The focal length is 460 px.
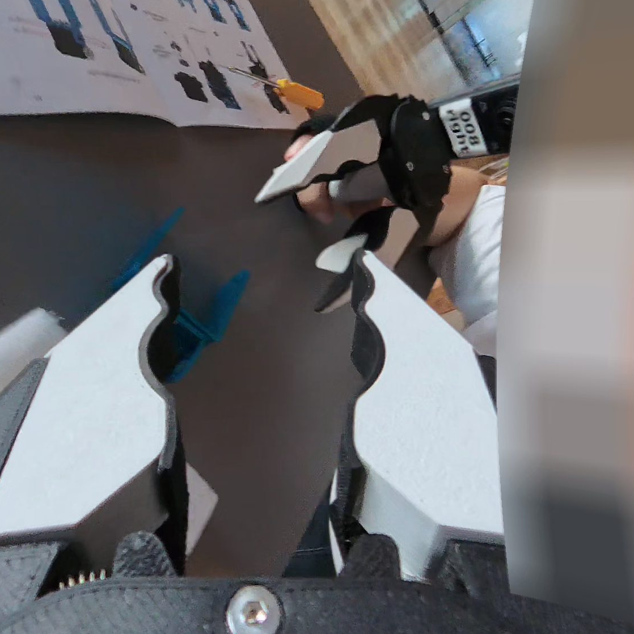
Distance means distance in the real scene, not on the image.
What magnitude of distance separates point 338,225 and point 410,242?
0.405 ft

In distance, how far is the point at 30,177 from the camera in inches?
7.99

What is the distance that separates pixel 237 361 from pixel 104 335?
0.581ft

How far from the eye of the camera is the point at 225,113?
0.35 m

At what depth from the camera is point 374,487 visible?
0.07m

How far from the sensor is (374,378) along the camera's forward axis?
9.4 cm

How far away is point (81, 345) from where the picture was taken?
0.09 meters

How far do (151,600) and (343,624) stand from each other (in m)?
0.02

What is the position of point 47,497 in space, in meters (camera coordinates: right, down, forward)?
(-0.039, 0.026, 0.064)

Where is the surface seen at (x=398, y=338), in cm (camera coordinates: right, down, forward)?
(1.6, 0.4, 9.9)

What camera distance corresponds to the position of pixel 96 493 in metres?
0.07

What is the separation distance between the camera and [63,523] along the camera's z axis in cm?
6.1

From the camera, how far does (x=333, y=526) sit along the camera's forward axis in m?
0.28

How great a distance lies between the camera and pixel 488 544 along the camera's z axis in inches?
2.57

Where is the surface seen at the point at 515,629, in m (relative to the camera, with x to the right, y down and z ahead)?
(0.021, 0.033, 0.053)
